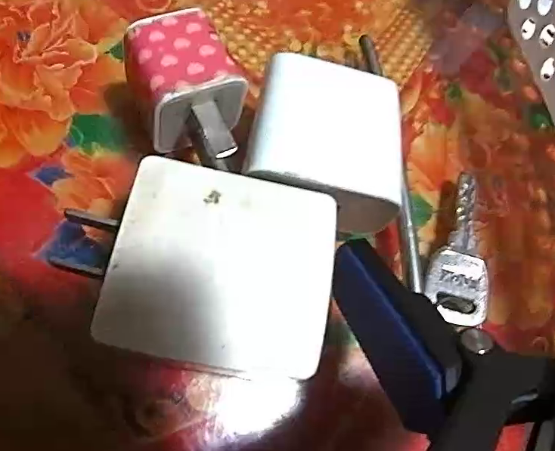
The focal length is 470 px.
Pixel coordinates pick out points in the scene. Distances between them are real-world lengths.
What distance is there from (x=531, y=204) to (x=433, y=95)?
0.200ft

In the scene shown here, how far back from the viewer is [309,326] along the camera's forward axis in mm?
102

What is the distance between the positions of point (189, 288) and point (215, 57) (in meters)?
0.061

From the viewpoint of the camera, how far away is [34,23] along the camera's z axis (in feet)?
0.470

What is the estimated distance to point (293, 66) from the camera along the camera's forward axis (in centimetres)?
12.7

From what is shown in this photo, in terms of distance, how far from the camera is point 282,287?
103mm

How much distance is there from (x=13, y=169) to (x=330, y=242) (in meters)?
0.095

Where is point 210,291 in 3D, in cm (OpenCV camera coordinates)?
(-1.4, 1.4, 9.8)

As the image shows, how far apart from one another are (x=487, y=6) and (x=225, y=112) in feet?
0.575

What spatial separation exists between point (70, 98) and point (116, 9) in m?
0.046

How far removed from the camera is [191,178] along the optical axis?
0.348 ft

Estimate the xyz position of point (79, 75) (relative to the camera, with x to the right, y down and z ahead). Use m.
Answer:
(-0.067, -0.050, 0.141)

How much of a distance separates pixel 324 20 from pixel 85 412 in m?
0.165

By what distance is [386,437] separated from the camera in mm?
125

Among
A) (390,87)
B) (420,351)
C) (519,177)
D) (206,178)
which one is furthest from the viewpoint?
(519,177)

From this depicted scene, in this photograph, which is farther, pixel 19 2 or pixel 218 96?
pixel 19 2

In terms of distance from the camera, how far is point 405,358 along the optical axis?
0.287 feet

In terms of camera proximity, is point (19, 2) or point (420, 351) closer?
point (420, 351)

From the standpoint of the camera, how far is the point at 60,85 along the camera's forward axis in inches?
5.41

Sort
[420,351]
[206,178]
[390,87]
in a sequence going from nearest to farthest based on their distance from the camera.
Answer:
[420,351], [206,178], [390,87]

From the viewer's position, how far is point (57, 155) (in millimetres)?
129

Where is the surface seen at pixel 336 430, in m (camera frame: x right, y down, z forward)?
(0.020, 0.059, 0.123)

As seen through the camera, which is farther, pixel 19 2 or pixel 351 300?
pixel 19 2
